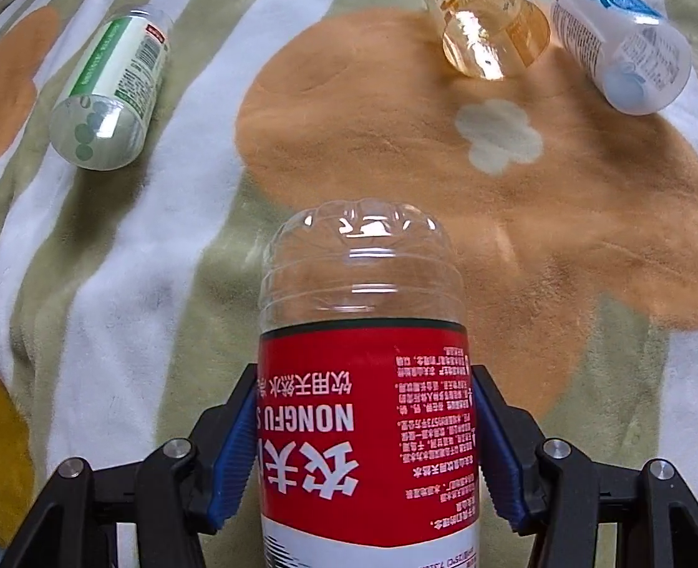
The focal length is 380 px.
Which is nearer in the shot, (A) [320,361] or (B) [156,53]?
(A) [320,361]

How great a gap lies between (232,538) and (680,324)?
209 millimetres

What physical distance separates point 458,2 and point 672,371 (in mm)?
196

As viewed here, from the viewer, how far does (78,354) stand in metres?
0.154

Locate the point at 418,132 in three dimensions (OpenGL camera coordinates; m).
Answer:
(0.033, 0.073, -0.174)

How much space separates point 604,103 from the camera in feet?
0.524

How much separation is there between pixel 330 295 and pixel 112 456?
0.139 m

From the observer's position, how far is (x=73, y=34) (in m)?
0.270

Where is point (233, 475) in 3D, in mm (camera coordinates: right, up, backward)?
(-27, -44, -78)

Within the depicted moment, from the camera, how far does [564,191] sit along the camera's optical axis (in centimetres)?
15.1

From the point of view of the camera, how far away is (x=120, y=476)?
6.9cm

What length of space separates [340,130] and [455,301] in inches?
4.64

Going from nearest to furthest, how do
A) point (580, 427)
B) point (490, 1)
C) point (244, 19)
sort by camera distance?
point (580, 427)
point (490, 1)
point (244, 19)

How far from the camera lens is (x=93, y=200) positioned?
19.6cm

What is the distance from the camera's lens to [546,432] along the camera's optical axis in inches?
4.84

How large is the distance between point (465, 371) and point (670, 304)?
0.378ft

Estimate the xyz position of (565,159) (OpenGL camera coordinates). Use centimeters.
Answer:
(10.4, 6.0, -15.6)

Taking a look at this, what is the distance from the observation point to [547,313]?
0.450 feet

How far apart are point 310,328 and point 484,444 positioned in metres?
0.054

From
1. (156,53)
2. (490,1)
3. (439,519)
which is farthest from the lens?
(156,53)

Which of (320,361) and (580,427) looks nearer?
(320,361)

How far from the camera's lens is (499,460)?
7.7cm

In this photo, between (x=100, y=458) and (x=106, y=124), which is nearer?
(x=100, y=458)
